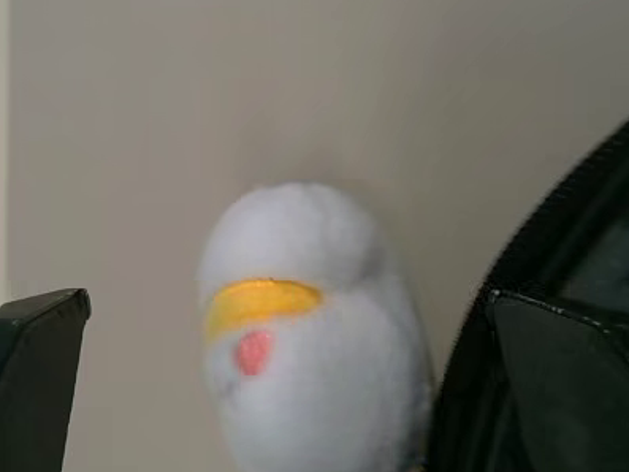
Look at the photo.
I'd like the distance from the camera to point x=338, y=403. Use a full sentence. Point x=338, y=403 is at a depth of 12.3cm.
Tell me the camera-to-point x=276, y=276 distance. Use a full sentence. Seen from the camera, point x=276, y=276 lies at a depth of 12.7cm.
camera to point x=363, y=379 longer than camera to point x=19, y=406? Yes
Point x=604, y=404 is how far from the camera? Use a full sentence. Along the camera's viewing axis, point x=604, y=404 is 8.0cm out.
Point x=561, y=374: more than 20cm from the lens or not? No
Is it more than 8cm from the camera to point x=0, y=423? No
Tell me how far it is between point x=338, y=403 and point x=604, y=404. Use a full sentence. In the real scene, point x=338, y=403 and point x=604, y=404 are separated by 5.4cm, point to point.
